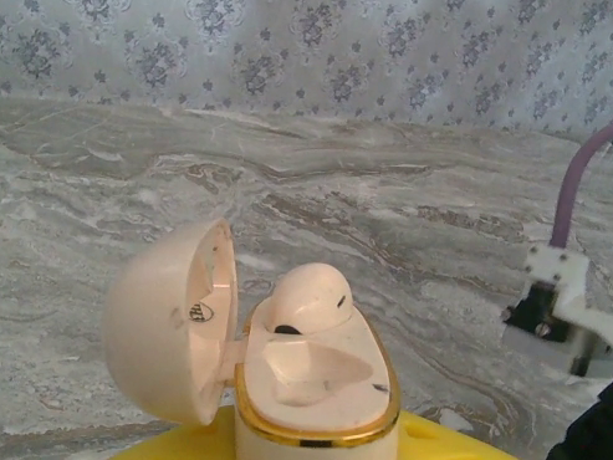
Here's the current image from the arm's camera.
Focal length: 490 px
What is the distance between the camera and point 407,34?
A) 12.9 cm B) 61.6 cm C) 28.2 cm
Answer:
B
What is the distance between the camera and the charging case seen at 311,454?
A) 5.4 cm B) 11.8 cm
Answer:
A
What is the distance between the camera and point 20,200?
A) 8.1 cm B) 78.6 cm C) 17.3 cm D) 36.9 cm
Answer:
D
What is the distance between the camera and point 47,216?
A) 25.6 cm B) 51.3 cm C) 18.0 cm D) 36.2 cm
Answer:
D
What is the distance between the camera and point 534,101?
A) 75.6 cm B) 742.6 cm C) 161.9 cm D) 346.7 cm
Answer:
A
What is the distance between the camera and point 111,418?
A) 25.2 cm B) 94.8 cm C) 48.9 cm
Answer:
A
